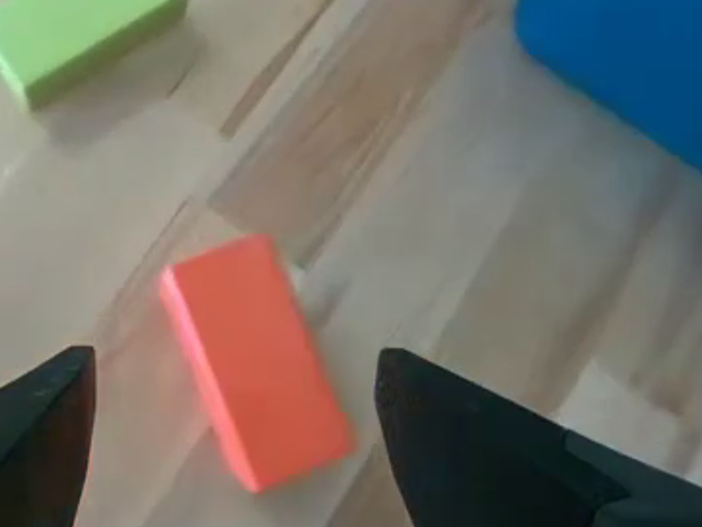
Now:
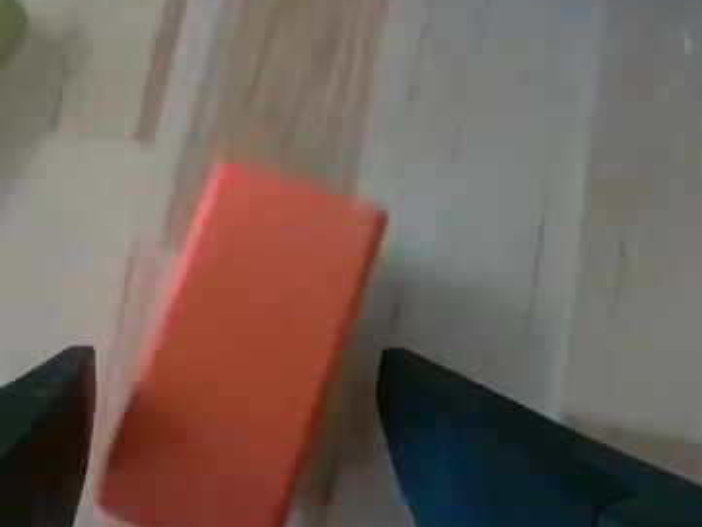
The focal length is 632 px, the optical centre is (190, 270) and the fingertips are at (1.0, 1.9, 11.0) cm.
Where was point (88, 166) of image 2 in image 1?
[181, 132]
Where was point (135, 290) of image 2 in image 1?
[175, 227]
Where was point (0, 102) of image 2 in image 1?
[141, 59]
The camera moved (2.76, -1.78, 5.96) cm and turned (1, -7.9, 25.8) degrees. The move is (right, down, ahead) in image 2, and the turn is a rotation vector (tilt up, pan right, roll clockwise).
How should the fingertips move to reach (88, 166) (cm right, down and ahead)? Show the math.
Match in image 1: (181, 132)
Lens distortion: small
Without the rotation = (181, 132) rotated by (-1, 7.9, -25.8) degrees = (209, 141)
Shift in x = 209 − 88 = 121 px
Pixels from centre = 209 − 190 = 19 px
Depth = (focal length × move right − pixels from centre × move ahead) / shift = (632 × 2.76 − 19 × 5.96) / 121 = (1744.32 − 113.24) / 121 = 1631.08 / 121 = 13.5 cm
Right of the camera = (x − centre x) × depth / focal length = (88 − 190) × 13.5 / 632 = -2.2 cm
Down from the camera = (y − centre y) × depth / focal length = (166 − 270) × 13.5 / 632 = -2.2 cm
Offset = (right, down, depth) − fingertips = (-2.2, -2.2, 13.5) − (1.0, 1.9, 11.0) = (-3.2, -4.1, 2.5) cm
Would closing now pinch that exact spot? no
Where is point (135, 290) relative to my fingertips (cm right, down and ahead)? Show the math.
Match in image 1: (175, 227)
Lens distortion: small
Without the rotation = (175, 227) rotated by (-1, 7.9, -25.8) degrees = (245, 229)
Shift in x = 245 − 135 = 110 px
Pixels from centre = 245 − 190 = 55 px
Depth = (focal length × move right − pixels from centre × move ahead) / shift = (632 × 2.76 − 55 × 5.96) / 110 = (1744.32 − 327.8) / 110 = 1416.52 / 110 = 12.9 cm
Right of the camera = (x − centre x) × depth / focal length = (135 − 190) × 12.9 / 632 = -1.1 cm
Down from the camera = (y − centre y) × depth / focal length = (290 − 270) × 12.9 / 632 = 0.4 cm
Offset = (right, down, depth) − fingertips = (-1.1, 0.4, 12.9) − (1.0, 1.9, 11.0) = (-2.1, -1.5, 1.9) cm
Would closing now pinch that exact spot? no
